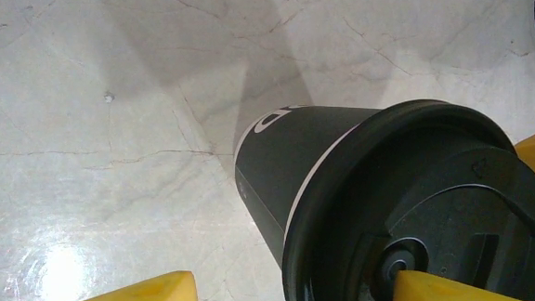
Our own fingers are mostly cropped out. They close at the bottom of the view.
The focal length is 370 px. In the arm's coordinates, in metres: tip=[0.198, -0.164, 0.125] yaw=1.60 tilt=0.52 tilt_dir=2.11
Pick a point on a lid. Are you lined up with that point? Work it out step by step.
Lid: at (436, 207)
Where the gripper would land: (294, 290)
Offset right in the picture ≈ 0.034 m
Offset up in the picture ≈ 0.021 m
Picture right, in the arm's axes = (cos(yaw), sin(yaw)) = (cos(1.60), sin(1.60)) = (-0.029, 1.000)
Picture up, in the arm's axes = (-sin(yaw), cos(yaw)) = (-1.000, -0.029)
Move = offset right × picture right + offset up × picture up = 0.034 × (-0.029, 1.000) + 0.021 × (-1.000, -0.029) = (-0.022, 0.033) m
Target = tip + move = (0.198, -0.164) + (-0.022, 0.033) = (0.176, -0.131) m
Distance to move = √((-0.022)² + 0.033²) = 0.040 m
Lined up (within 0.02 m)? 0.040 ≥ 0.02, so no
